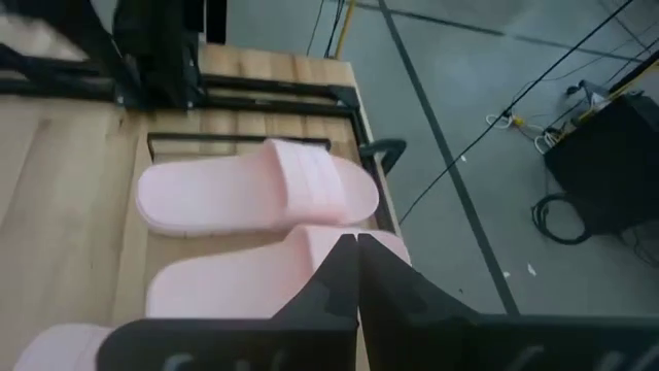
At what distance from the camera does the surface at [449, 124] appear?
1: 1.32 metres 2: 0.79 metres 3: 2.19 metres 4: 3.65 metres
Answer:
3: 2.19 metres
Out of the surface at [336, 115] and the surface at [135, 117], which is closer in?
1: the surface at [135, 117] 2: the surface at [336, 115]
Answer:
1: the surface at [135, 117]
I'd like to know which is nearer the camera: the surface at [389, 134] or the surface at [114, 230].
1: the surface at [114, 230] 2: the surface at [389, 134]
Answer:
1: the surface at [114, 230]
